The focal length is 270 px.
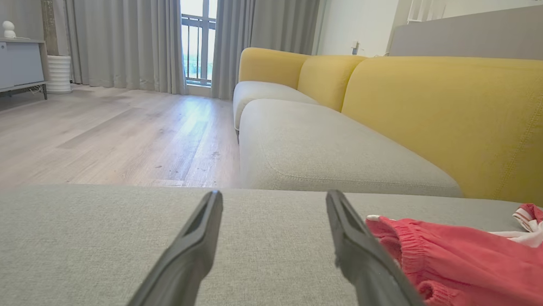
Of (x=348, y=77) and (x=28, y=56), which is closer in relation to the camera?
(x=348, y=77)

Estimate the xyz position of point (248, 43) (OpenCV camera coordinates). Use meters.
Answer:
(-0.289, -1.373, 3.469)

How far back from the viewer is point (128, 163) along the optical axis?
1.328 m

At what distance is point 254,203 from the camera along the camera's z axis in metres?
0.379

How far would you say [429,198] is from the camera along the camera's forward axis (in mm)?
486

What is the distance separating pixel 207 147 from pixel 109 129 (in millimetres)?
703

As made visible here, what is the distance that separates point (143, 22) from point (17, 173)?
2.753 m

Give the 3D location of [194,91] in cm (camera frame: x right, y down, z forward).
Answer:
(-101.7, -81.6, 361.4)

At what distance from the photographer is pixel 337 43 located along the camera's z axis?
2.722 metres

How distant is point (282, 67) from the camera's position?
9.001 ft

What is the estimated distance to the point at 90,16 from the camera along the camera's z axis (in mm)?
3137

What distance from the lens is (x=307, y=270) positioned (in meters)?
0.250

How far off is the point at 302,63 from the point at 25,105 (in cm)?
241.0

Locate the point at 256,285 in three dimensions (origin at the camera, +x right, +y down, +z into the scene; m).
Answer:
(-0.014, 0.117, 0.226)

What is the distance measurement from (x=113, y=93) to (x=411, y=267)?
3451mm

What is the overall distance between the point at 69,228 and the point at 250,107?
45.92 inches

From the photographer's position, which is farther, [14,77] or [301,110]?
[14,77]

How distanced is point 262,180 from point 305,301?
44.2 cm

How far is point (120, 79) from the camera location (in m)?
3.395

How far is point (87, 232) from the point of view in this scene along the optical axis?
0.273 m

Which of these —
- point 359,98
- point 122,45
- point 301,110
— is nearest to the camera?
point 301,110

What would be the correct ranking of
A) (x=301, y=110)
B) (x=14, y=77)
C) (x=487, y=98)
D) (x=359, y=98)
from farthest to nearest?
(x=14, y=77), (x=359, y=98), (x=301, y=110), (x=487, y=98)

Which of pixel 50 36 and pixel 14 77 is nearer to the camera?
pixel 14 77
